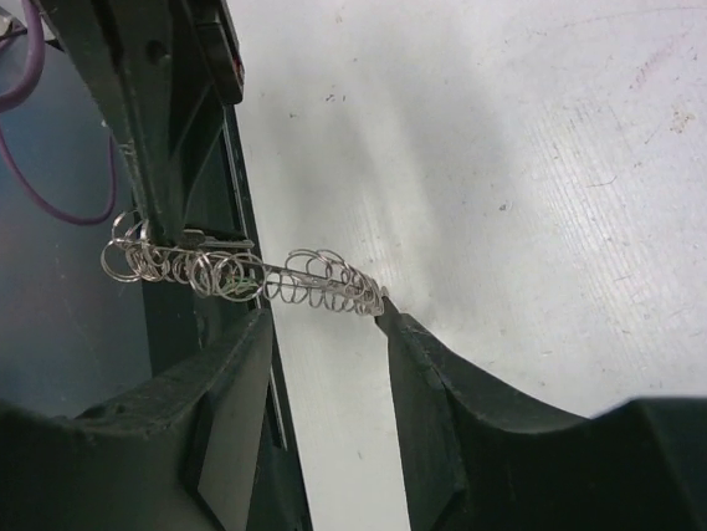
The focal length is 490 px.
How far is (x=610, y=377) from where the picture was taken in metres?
0.325

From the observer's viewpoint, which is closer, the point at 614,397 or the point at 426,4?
the point at 614,397

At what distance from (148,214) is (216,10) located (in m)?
0.095

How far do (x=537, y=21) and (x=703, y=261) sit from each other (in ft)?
0.718

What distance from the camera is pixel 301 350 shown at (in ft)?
1.414

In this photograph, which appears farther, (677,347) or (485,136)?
(485,136)

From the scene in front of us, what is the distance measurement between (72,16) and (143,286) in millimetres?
393

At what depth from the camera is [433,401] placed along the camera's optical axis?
0.085m

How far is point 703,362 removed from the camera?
0.305m

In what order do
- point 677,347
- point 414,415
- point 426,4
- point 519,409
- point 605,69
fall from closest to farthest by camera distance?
point 519,409 → point 414,415 → point 677,347 → point 605,69 → point 426,4

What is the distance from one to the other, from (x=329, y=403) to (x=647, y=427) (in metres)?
0.392

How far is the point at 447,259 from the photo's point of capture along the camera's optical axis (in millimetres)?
387

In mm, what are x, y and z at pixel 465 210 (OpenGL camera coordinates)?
(88, 43, -388)

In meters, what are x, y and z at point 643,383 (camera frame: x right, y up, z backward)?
(0.186, -0.076, -0.317)

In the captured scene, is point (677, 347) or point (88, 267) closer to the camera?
point (677, 347)

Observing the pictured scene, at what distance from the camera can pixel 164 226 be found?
21.1 centimetres

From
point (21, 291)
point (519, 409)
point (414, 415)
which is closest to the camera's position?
point (519, 409)

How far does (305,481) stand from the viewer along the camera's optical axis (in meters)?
0.409

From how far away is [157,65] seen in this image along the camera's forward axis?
0.617 ft

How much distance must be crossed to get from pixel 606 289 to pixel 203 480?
0.326 metres

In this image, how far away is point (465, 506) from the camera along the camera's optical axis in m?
0.068

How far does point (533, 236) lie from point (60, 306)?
54.7 cm

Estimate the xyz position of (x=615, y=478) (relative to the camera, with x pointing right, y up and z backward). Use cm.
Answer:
(2.0, -1.6, -3.8)
